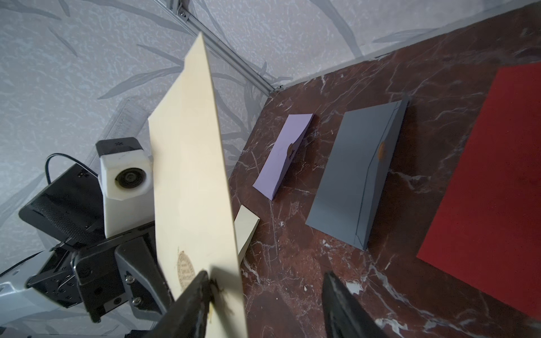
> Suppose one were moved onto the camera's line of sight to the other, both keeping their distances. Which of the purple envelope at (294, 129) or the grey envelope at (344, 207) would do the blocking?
the grey envelope
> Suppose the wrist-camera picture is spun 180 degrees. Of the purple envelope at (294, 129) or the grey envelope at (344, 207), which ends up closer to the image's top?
the grey envelope
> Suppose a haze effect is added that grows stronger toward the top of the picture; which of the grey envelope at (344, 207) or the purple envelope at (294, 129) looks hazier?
the purple envelope
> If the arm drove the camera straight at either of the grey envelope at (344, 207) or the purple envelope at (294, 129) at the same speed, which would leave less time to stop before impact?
the grey envelope
